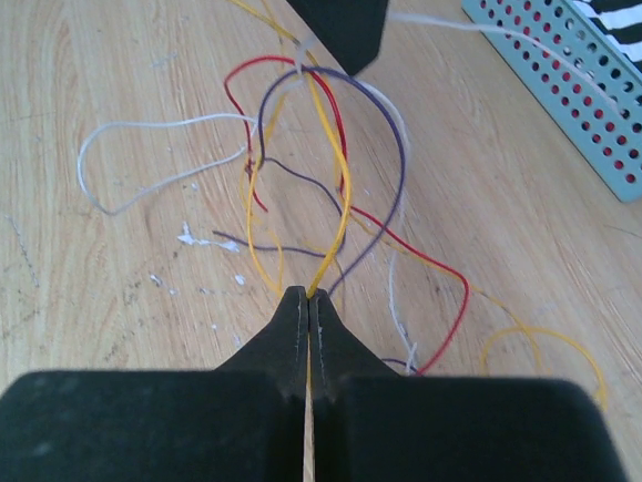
The spot at (377, 331) to the spot at (623, 281), how far? [cm] Number only. 21.5
From where the camera stands, is the spot at (185, 108) or the spot at (33, 194) closer? spot at (33, 194)
Which is nearer to us in this shot, the spot at (590, 159) or the spot at (30, 352)? spot at (30, 352)
Could you tell me how far apart the spot at (33, 194) and the spot at (185, 108) really are? [cm] Number only. 12.1
Please tell me the depth of the spot at (623, 281) as seen from the camera. [cm] Number only. 34.2
From the camera's point of view, is the spot at (486, 346) more than 60 cm away? Return a boolean. False
